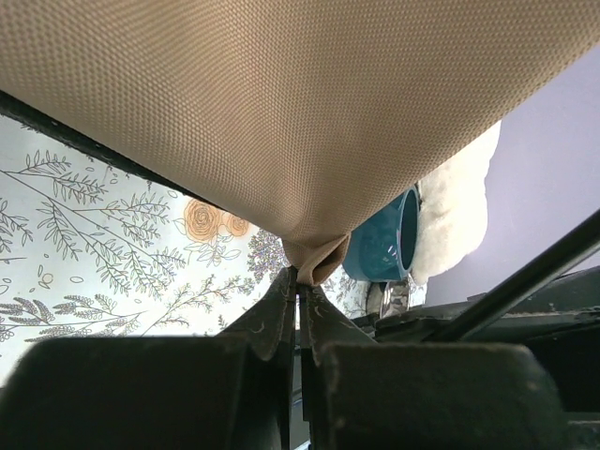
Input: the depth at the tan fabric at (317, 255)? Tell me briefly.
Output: Looks like 129 mm.
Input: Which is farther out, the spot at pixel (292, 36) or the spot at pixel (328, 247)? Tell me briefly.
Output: The spot at pixel (328, 247), I'd say.
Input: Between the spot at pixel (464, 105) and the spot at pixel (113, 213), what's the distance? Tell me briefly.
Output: Around 230 mm.
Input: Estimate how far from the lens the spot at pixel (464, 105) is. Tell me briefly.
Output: Its depth is about 94 mm.
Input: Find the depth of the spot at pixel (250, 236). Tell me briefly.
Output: Somewhere near 356 mm.
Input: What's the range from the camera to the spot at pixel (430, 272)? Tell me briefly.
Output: Maybe 592 mm.
